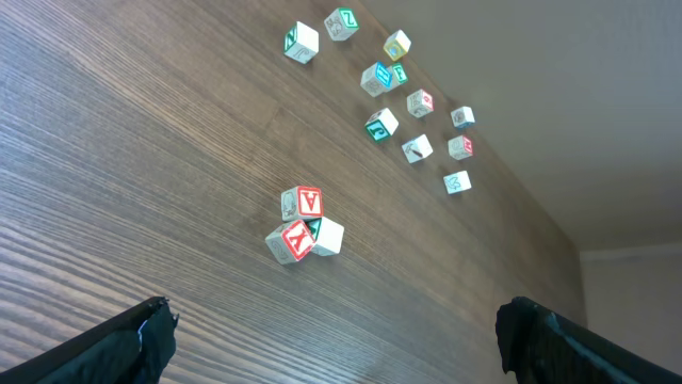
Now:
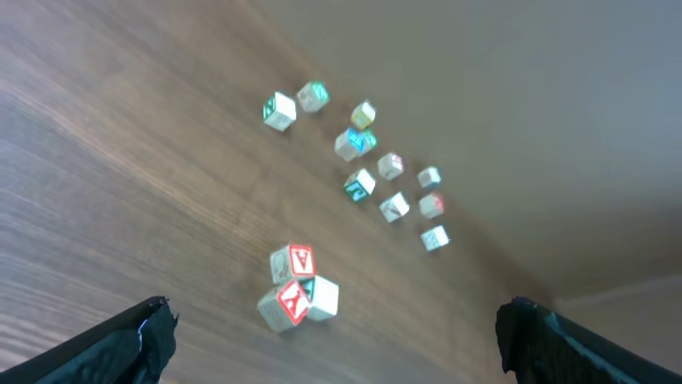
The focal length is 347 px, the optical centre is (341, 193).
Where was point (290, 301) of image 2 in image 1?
[294, 239]
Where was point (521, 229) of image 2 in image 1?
[557, 177]
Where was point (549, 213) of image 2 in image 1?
[591, 164]
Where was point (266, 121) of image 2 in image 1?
[287, 52]
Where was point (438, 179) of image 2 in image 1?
[472, 120]
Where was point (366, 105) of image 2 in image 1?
[400, 34]
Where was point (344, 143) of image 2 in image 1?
[371, 77]
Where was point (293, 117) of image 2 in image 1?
[316, 50]
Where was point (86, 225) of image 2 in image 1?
[108, 160]
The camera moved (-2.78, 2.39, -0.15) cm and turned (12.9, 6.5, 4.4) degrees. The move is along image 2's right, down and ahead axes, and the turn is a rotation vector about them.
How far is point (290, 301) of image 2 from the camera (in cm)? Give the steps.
Match in image 1: (294, 239)
Lens distortion: small
Corrected for the turn = (294, 239) rotated by (-12.9, -6.5, -4.4) degrees = (256, 330)
Disparity in x = 256 - 290 = -34 px
Pixels from centre = 256 - 341 = -85 px
Depth = (focal length * move right - pixels from centre * move ahead) / disparity = (347 * (-2.78) - (-85) * (-0.15)) / (-34) = (-964.66 - 12.75) / (-34) = -977.41 / (-34) = 28.7 cm
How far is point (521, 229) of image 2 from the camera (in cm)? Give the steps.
Match in image 1: (557, 177)
Lens distortion: small
Corrected for the turn = (557, 177) rotated by (-12.9, -6.5, -4.4) degrees = (509, 240)
Disparity in x = 509 - 521 = -12 px
Pixels from centre = 509 - 341 = 168 px
Depth = (focal length * move right - pixels from centre * move ahead) / disparity = (347 * (-2.78) - 168 * (-0.15)) / (-12) = (-964.66 - (-25.2)) / (-12) = -939.46 / (-12) = 78.3 cm
